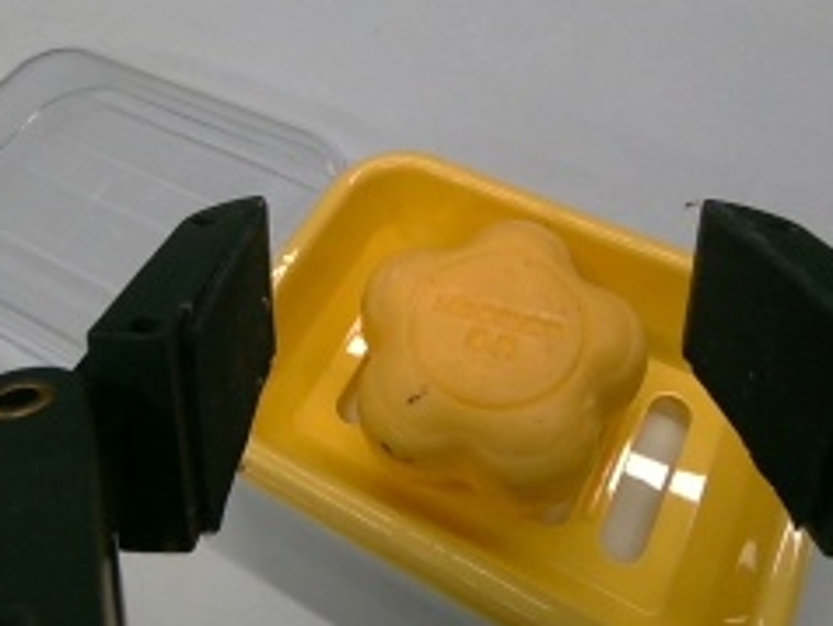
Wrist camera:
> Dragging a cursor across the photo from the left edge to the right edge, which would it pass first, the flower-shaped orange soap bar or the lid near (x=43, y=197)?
The lid
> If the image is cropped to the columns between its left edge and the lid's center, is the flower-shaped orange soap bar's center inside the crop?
No
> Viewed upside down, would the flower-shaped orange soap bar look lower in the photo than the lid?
No
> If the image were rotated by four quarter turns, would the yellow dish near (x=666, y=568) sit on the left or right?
Right
